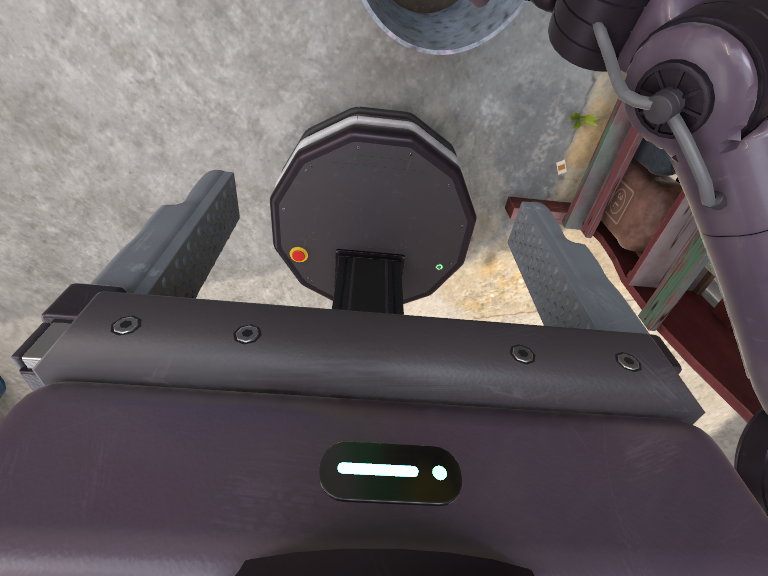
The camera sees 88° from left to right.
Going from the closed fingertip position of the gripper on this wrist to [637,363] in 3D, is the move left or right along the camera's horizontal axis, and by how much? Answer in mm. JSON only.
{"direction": "right", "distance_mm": 50}

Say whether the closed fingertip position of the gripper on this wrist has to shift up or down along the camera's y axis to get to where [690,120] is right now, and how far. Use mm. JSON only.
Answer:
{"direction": "up", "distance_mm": 54}

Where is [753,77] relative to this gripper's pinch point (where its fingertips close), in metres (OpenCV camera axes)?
(0.166, -0.062, 0.017)

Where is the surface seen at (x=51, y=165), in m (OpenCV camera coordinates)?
(-0.967, -0.356, 1.166)

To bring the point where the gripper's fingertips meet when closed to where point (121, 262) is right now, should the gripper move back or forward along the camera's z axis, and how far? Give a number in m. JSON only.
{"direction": "back", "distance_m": 0.059}

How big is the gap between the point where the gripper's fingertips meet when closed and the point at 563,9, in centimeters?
19.2

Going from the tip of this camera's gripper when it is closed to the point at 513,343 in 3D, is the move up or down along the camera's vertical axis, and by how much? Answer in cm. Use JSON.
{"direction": "down", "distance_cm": 4.2}

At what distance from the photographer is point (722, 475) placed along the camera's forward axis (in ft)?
0.194

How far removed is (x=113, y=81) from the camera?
3.363 feet

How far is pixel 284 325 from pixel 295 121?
44.69 inches

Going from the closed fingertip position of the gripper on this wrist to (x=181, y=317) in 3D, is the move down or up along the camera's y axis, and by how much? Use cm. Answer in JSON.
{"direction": "down", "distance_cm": 3.7}

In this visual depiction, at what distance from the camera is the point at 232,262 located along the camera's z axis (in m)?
1.386

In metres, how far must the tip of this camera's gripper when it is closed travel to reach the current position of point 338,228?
0.855

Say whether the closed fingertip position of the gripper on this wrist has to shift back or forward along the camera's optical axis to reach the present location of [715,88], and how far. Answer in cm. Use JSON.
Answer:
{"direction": "forward", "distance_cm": 2.8}

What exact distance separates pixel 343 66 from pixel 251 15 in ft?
0.766

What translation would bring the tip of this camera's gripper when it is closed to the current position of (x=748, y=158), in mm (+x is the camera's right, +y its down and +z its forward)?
(183, -33, 39)

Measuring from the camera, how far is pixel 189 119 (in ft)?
3.558

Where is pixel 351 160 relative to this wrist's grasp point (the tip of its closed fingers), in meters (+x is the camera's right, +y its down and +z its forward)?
(-0.070, -0.252, 0.730)

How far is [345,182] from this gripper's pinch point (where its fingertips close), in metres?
0.796

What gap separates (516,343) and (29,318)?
6.690 ft
